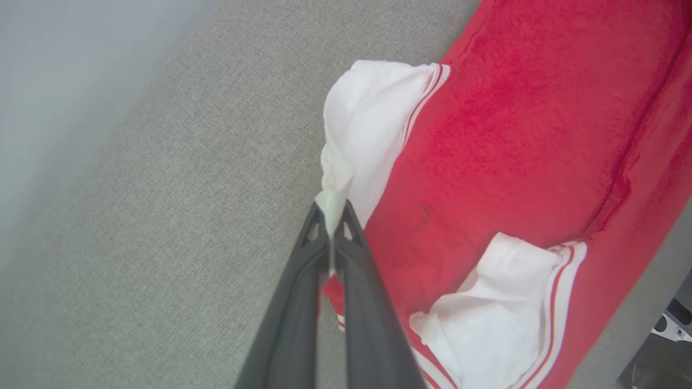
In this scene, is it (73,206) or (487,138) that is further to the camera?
(73,206)

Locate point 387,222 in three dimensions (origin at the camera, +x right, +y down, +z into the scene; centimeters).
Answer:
(3.2, 2.8, 20.5)

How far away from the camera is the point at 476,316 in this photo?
7.03 inches

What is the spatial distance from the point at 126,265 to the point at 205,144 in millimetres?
123

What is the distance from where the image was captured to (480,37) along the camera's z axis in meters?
0.226

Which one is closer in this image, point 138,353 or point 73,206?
point 138,353

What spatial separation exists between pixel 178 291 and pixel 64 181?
172mm

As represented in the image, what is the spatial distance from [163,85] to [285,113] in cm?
13.6

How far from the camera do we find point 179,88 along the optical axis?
0.817ft

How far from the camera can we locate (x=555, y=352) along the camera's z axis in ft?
0.606

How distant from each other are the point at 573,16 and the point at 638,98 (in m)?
0.092

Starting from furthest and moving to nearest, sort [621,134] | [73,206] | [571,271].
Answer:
[73,206] → [621,134] → [571,271]

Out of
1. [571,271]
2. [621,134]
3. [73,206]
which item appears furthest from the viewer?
[73,206]

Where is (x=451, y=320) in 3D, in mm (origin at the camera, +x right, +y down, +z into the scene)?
(72, 92, 179)

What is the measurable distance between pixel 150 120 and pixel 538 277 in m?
0.354

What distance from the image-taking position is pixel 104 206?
23.2 cm

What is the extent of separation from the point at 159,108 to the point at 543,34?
358 millimetres

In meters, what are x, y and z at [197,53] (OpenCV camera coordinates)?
(-0.148, -0.131, 0.257)

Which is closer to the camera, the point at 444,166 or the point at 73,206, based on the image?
the point at 444,166

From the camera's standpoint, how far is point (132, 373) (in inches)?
7.93

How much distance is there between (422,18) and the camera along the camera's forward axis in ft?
0.769

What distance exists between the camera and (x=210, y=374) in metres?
0.197

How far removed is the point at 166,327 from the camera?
0.672 feet
